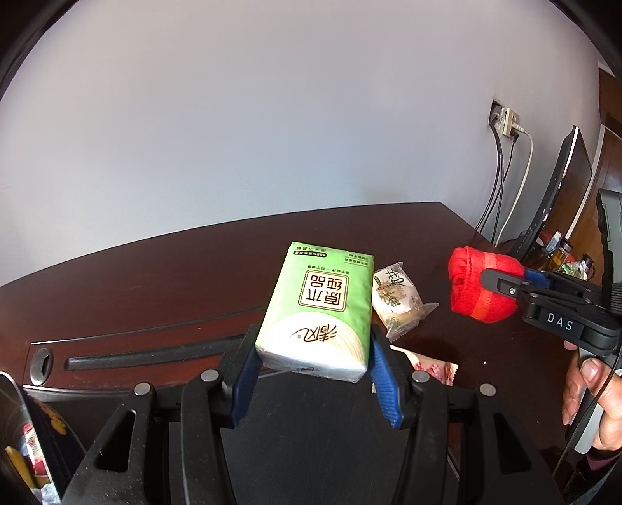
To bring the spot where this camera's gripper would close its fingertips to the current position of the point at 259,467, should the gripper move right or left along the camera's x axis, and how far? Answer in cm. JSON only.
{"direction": "left", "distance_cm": 4.1}

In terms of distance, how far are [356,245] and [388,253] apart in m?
0.05

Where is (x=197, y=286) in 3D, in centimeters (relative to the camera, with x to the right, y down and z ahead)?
(-14.0, 2.2, 26.1)

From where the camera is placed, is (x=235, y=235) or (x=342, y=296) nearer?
(x=342, y=296)

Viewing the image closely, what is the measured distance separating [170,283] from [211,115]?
0.749ft

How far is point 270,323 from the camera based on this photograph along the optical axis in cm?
10.3

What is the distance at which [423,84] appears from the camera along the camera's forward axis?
0.988ft

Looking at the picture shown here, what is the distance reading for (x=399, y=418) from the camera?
0.06m

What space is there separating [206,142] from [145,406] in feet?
1.06

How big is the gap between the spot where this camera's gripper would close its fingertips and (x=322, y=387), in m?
0.09

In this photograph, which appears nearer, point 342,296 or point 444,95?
point 342,296

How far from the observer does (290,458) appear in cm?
13.7

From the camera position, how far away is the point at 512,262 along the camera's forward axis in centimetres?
16.2

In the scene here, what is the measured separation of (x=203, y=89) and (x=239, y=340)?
31.2 cm

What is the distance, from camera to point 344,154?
36.0 cm

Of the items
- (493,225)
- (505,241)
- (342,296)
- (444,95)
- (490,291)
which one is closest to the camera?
(342,296)

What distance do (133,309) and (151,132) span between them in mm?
233

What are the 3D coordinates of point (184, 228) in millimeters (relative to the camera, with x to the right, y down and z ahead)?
(-211, -64, 343)

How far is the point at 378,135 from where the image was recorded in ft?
1.16

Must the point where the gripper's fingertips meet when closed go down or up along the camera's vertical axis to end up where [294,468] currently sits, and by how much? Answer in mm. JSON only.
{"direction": "down", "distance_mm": 116}

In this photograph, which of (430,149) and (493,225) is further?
(493,225)

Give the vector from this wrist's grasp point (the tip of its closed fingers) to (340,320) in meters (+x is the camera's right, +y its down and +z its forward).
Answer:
(0.013, -0.011, -0.027)

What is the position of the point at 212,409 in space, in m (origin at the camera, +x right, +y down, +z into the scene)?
(-0.032, 0.045, 0.061)

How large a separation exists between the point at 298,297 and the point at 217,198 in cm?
29.1

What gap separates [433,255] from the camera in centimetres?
34.3

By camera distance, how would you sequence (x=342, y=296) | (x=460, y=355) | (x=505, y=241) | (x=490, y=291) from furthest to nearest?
(x=505, y=241)
(x=460, y=355)
(x=490, y=291)
(x=342, y=296)

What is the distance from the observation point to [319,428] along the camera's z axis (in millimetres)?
158
